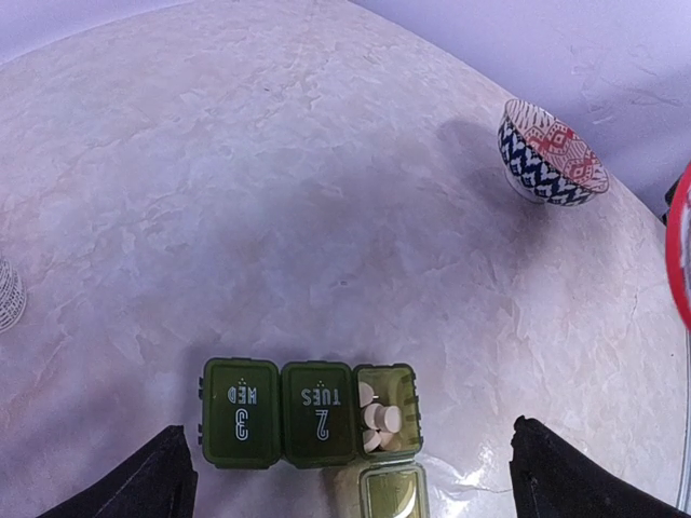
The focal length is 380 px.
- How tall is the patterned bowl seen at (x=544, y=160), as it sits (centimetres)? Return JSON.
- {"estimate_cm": 5.6}
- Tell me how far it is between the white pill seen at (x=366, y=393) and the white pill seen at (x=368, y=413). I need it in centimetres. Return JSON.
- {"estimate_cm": 0.9}
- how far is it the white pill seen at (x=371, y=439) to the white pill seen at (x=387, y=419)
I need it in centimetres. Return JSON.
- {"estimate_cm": 1.1}
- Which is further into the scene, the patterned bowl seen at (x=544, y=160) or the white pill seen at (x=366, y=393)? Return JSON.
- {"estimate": "patterned bowl"}
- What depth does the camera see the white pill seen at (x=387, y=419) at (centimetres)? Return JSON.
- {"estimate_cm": 14.5}
